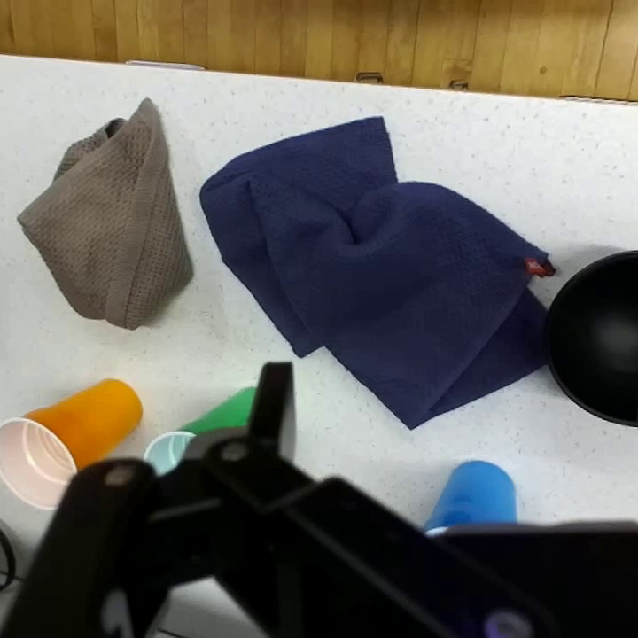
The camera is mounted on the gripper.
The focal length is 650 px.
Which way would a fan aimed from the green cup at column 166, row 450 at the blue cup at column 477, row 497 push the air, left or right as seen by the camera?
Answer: Right
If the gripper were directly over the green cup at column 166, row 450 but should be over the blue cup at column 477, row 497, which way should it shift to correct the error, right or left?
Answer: Right
